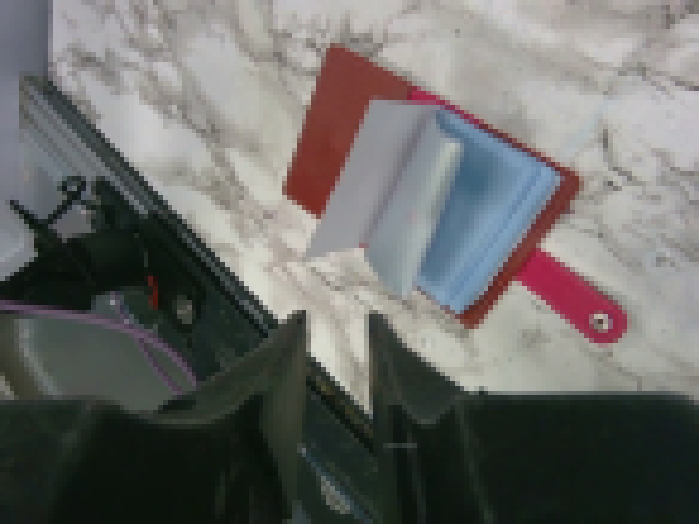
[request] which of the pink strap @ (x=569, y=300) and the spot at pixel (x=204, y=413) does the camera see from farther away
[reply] pink strap @ (x=569, y=300)
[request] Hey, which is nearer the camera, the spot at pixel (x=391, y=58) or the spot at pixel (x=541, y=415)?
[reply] spot at pixel (x=541, y=415)
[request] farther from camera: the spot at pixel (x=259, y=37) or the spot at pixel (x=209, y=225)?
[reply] spot at pixel (x=209, y=225)
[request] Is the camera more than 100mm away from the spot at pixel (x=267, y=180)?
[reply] yep
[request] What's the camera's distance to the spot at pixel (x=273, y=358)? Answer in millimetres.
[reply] 100
